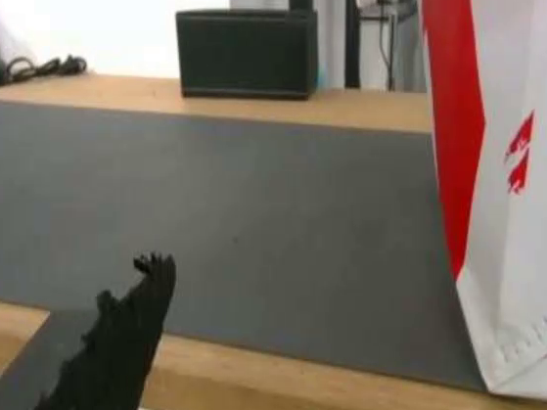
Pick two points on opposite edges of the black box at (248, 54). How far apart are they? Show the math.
Physical size ~ 21.2 cm
Opposite edges: (178, 54), (316, 54)
Apparent size = 316 - 178 = 138 px
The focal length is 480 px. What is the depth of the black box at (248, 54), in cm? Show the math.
Depth = focal length * physical size / apparent size = 480 * 21.2 / 138 = 73.7 cm
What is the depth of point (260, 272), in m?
0.299
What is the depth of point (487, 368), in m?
0.200
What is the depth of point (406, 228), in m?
0.349
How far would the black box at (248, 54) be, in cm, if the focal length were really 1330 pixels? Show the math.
Depth = focal length * physical size / apparent size = 1330 * 21.2 / 138 = 204.3 cm
